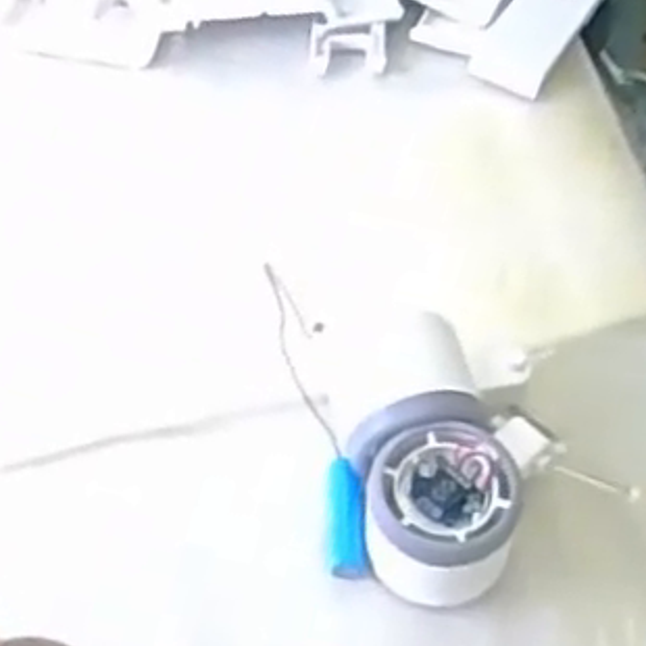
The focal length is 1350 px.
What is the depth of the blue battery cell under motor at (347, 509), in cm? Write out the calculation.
Edges: (338, 454), (348, 579)
Actual size ≈ 5.1 cm
Size in the image = √((348 − 338)² + (579 − 454)²) = 125 px
Depth = focal length × actual size ÷ size in the image = 1350 × 5.1 ÷ 125 = 55.1 cm
